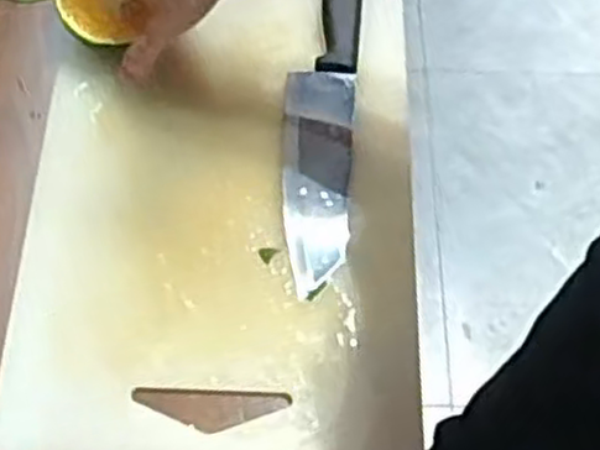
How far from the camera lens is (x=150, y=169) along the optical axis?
0.607 m

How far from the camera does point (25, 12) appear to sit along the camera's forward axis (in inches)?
25.73

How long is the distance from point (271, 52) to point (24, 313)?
254 millimetres

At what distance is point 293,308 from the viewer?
564 mm

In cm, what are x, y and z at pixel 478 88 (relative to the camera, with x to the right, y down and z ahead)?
(32.5, -24.9, 162.4)

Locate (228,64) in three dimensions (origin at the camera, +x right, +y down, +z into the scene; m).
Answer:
(-0.052, -0.117, 0.644)

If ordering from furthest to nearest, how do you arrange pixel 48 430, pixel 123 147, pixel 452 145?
pixel 452 145
pixel 123 147
pixel 48 430

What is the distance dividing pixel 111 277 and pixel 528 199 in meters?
1.070

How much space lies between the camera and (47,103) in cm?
62.1

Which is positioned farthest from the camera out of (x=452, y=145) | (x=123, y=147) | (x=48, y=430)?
(x=452, y=145)

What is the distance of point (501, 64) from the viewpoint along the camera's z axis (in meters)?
1.663

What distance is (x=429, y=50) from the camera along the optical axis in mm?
1664

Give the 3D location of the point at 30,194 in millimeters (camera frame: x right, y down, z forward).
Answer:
(-182, -20, 602)

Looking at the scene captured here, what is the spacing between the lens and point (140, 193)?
1.969ft

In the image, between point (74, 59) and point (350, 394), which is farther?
point (74, 59)

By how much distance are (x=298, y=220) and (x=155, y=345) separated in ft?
0.396

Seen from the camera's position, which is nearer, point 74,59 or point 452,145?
point 74,59

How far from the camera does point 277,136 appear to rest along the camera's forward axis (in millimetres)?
623

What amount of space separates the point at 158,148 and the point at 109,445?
0.197m

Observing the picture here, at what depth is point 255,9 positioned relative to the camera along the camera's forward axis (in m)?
0.656

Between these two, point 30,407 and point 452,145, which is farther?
point 452,145

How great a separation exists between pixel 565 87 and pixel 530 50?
105 mm

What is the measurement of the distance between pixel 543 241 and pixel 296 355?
102.2 cm
